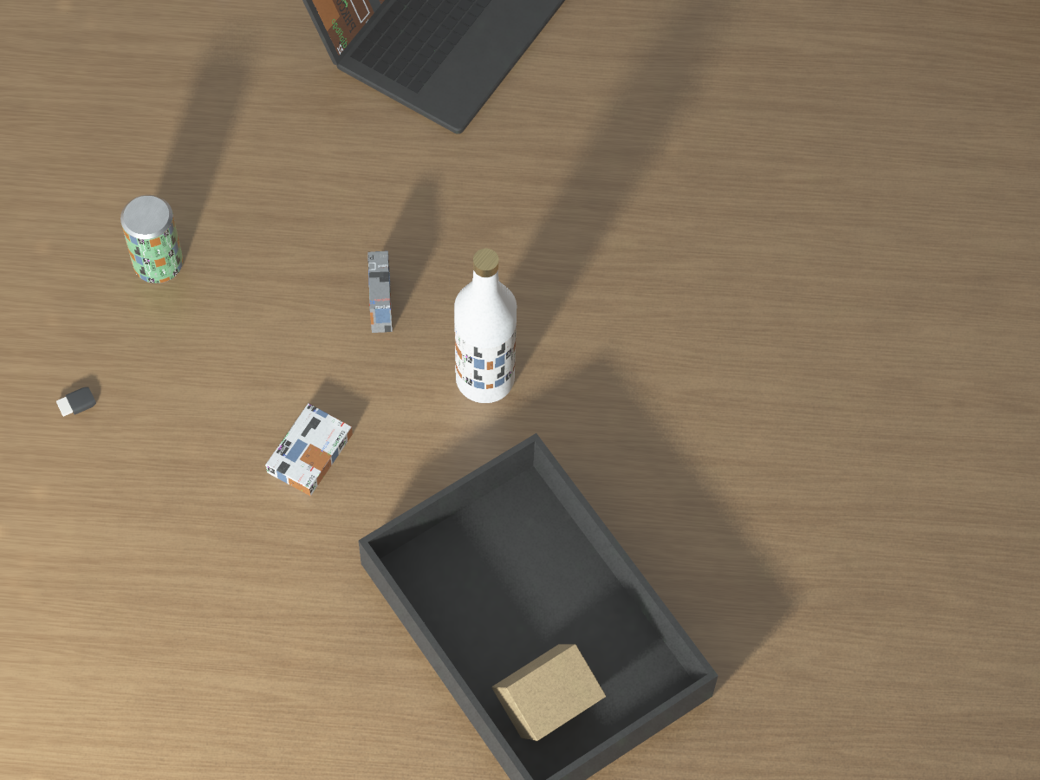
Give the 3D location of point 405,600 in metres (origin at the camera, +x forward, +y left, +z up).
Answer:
(2.709, 0.137, -0.250)

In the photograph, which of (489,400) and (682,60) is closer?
(489,400)

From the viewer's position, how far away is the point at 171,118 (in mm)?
3101

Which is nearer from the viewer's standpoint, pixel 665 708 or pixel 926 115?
pixel 665 708

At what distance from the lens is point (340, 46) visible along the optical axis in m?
3.123

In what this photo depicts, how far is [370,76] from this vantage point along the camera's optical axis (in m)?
3.123

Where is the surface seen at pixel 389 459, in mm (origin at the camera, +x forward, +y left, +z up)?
(2875, 165, -88)

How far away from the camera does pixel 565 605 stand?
9.142ft

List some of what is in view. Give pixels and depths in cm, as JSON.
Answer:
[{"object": "can", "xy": [152, 238], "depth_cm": 287.9}]

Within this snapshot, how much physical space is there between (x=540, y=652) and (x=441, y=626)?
4.91 inches

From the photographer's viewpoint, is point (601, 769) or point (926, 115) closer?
point (601, 769)

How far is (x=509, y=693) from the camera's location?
263.6 cm

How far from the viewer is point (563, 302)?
2.981m

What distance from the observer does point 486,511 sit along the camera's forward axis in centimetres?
284.1

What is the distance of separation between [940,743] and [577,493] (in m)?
0.527

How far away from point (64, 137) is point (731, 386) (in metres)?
0.965

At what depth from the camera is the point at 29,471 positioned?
285.9 cm

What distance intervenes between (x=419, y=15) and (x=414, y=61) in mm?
79
